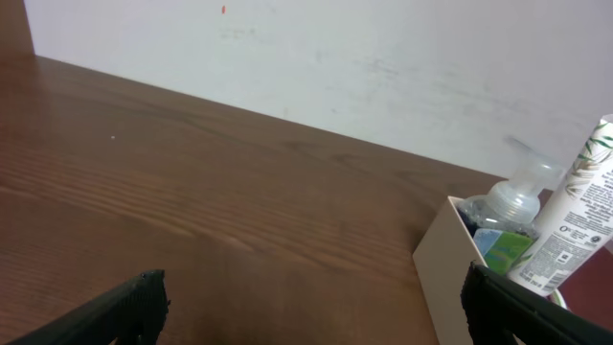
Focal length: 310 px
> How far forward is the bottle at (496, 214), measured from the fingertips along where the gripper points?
approx. 0.168 m
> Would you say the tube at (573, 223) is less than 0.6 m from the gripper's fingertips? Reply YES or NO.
YES
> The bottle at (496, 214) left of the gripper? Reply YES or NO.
NO
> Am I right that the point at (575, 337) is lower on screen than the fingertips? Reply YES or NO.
YES
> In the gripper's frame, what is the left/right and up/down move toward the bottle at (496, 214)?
right: 0.173 m / down: 0.087 m
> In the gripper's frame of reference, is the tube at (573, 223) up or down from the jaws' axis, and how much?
down: 0.096 m
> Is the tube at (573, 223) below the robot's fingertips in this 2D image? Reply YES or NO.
NO
